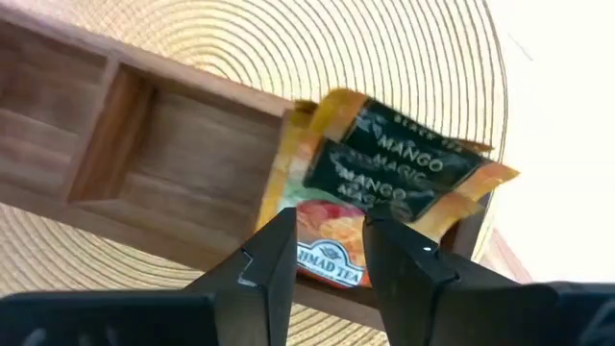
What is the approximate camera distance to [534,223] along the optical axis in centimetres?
19.4

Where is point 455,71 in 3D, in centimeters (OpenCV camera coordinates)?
(9.2, -6.3, 19.4)

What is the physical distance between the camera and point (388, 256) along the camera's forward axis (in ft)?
0.267

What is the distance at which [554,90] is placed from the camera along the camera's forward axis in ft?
0.645

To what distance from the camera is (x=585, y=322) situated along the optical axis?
3.7 centimetres

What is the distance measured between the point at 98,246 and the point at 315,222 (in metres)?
0.142

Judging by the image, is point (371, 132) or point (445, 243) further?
point (445, 243)

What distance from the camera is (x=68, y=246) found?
18.3 cm

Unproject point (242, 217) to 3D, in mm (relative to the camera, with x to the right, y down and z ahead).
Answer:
(-38, 27, 185)

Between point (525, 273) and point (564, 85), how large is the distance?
0.122 m

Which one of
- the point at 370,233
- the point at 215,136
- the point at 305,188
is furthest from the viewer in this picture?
the point at 215,136

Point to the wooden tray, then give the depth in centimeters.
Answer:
(183,144), 18.4 centimeters

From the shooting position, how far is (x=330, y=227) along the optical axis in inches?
4.85

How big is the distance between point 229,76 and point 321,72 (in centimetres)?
5.6

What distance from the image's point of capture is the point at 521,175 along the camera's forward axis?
0.194m

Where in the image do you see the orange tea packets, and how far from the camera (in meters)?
(394,164), 0.105 meters

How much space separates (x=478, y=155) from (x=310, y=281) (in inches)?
3.18

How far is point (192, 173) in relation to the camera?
0.185 metres

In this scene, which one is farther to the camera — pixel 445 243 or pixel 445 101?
pixel 445 101
